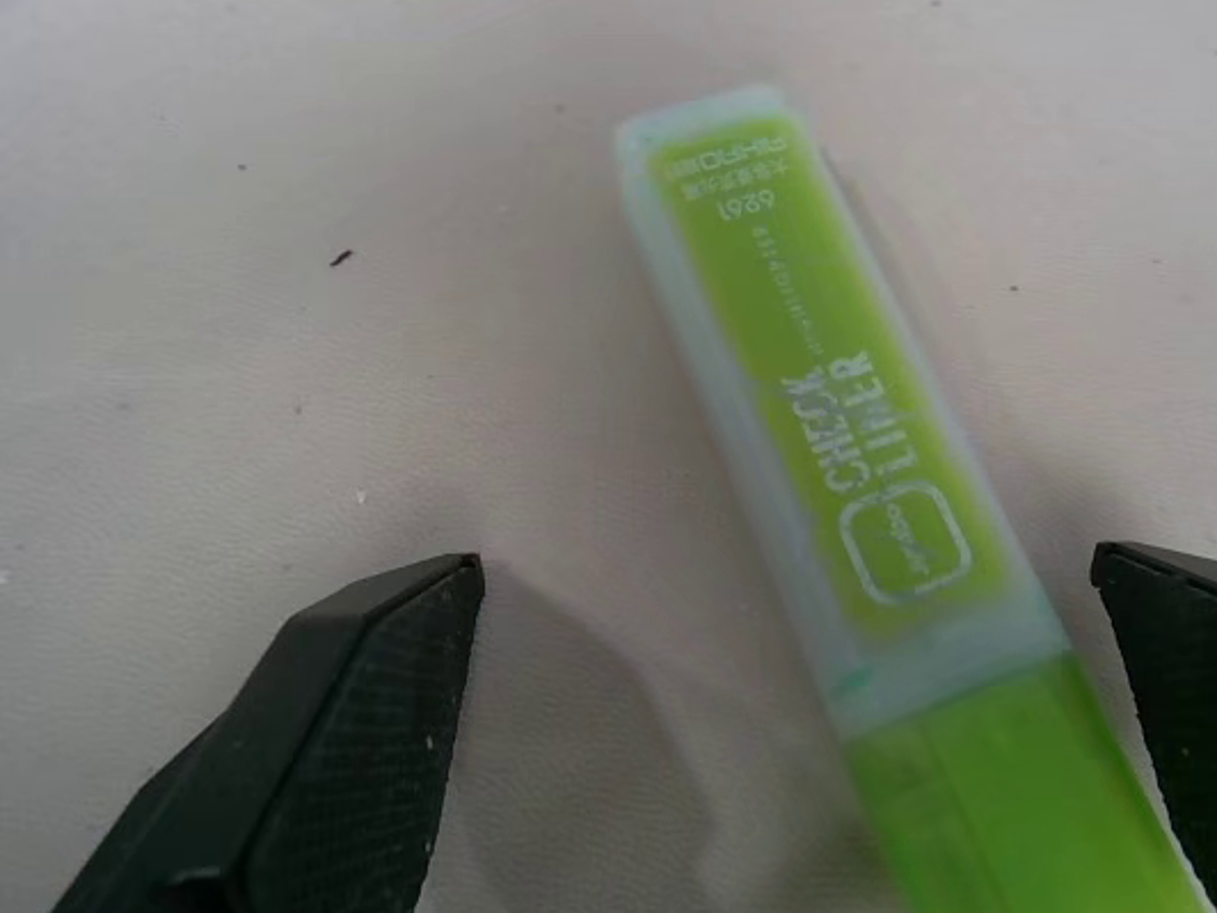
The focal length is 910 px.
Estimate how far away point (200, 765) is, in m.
0.061
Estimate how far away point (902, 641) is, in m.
0.087
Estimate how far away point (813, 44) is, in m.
0.136
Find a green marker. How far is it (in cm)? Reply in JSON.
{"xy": [1055, 904], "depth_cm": 7.9}
